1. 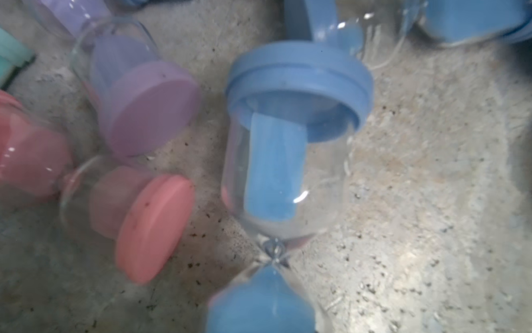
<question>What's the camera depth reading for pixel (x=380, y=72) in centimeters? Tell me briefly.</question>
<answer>Roughly 14.2 cm.</answer>
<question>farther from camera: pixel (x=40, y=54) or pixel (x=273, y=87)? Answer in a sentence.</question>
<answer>Pixel (x=40, y=54) sits farther back.</answer>
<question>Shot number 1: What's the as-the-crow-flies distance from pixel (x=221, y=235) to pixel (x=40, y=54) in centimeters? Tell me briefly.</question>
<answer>Close to 13.5 cm.</answer>
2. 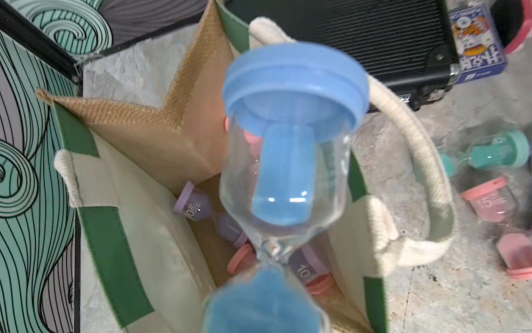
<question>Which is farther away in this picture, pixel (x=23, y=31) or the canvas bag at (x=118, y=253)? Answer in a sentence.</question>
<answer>Pixel (x=23, y=31) sits farther back.</answer>
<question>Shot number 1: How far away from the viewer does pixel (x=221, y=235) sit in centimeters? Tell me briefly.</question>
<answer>Roughly 12.9 cm.</answer>
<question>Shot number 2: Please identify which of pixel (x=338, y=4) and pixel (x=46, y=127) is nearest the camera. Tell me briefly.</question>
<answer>Closer: pixel (x=338, y=4)</answer>
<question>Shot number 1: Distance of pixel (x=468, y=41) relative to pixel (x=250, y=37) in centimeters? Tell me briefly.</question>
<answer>Best guess: 9.7 cm.</answer>
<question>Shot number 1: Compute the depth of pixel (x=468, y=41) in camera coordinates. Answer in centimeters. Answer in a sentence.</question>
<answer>I'd say 12.6 cm.</answer>
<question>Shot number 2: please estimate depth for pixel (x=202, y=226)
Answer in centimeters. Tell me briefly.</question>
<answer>About 37.2 cm.</answer>
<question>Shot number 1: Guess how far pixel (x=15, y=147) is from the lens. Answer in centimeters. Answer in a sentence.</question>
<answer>Pixel (x=15, y=147) sits about 10.6 cm away.</answer>
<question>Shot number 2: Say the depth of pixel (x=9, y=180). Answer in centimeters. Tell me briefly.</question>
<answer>39.3 cm.</answer>
